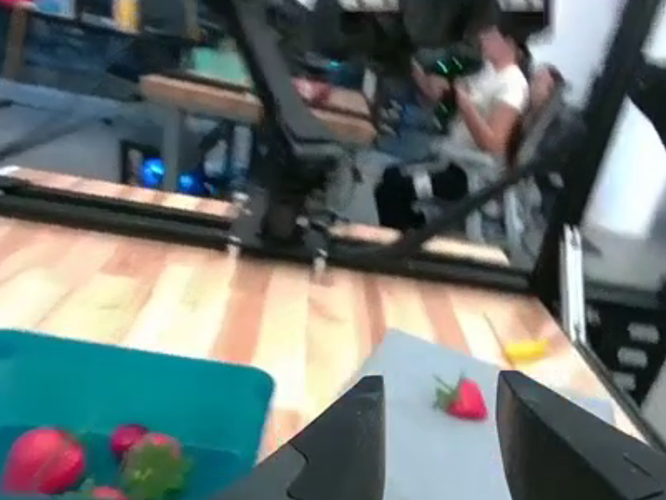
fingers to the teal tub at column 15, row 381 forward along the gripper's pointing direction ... 8 in
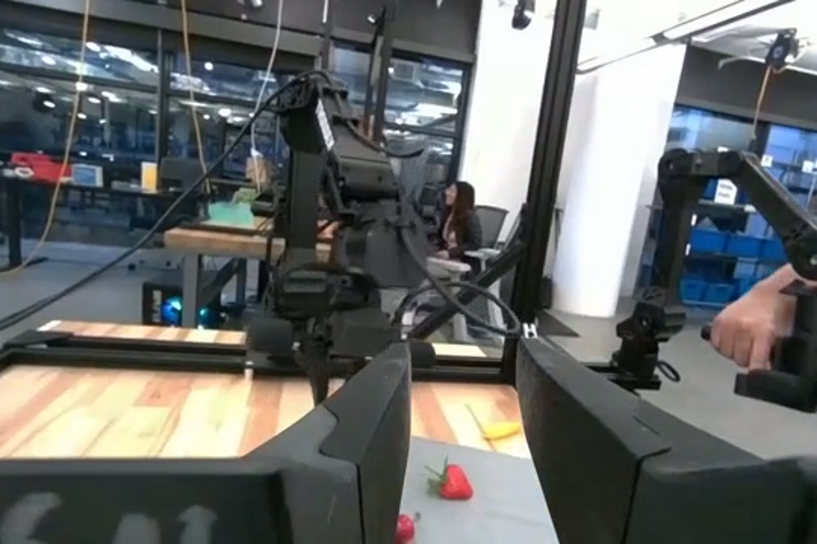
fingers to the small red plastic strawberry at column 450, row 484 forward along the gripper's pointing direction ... 11 in
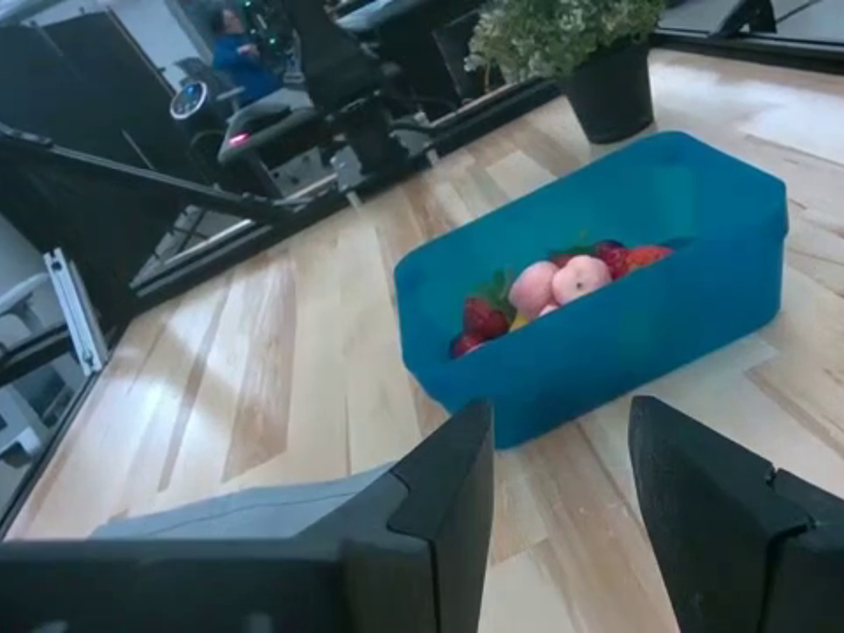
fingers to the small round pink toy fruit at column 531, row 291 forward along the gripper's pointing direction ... 8 in
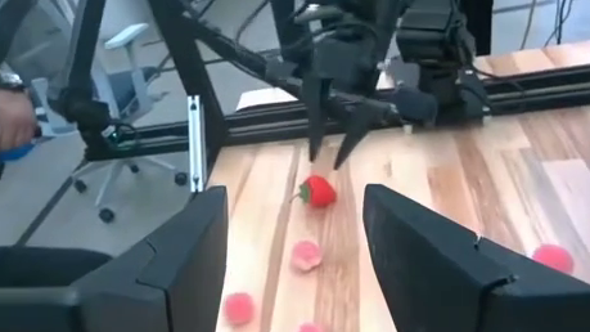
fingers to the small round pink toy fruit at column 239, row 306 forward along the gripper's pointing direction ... 10 in
